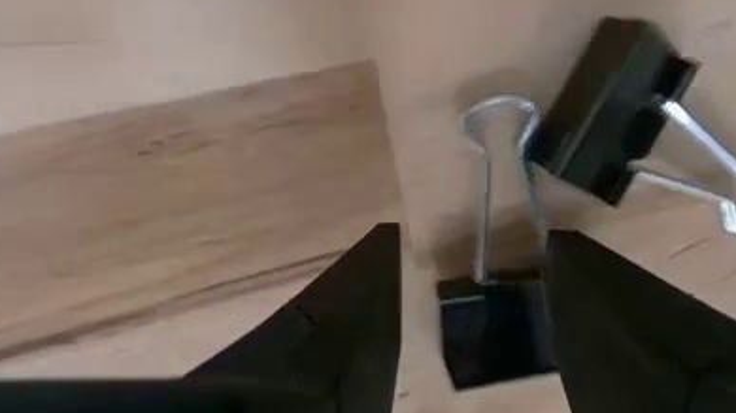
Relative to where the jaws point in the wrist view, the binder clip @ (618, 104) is 21 millimetres up.
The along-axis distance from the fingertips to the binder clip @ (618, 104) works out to 16 millimetres.
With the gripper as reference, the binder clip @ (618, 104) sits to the right.
